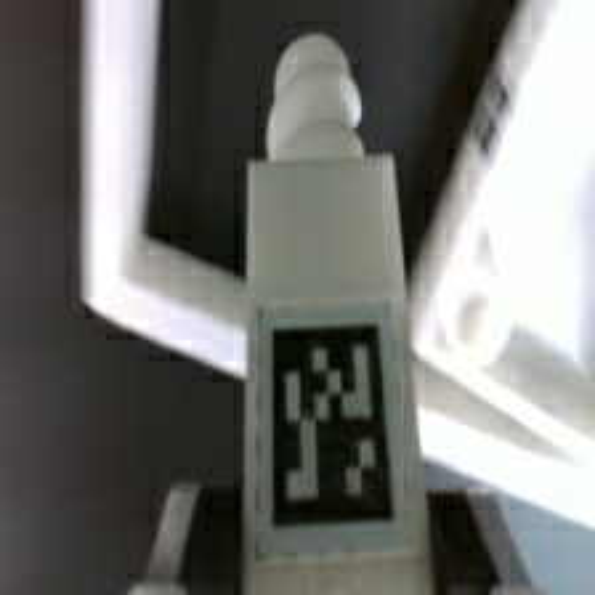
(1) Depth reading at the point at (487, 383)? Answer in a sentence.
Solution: Along the camera's viewing axis, the point at (487, 383) is 250 mm out.
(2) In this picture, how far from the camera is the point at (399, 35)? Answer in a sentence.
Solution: Looking through the camera, the point at (399, 35) is about 217 mm away.
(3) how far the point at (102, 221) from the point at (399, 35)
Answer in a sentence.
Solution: The actual distance between the point at (102, 221) and the point at (399, 35) is close to 174 mm.
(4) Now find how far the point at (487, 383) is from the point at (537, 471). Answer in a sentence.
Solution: The 3D distance between the point at (537, 471) and the point at (487, 383) comes to 50 mm.
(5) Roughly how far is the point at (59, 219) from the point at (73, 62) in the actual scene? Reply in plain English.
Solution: Straight-line distance, the point at (59, 219) to the point at (73, 62): 63 mm.
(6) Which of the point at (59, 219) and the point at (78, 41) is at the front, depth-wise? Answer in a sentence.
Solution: Weighing the point at (59, 219) against the point at (78, 41) for camera distance, the nearer is the point at (78, 41).
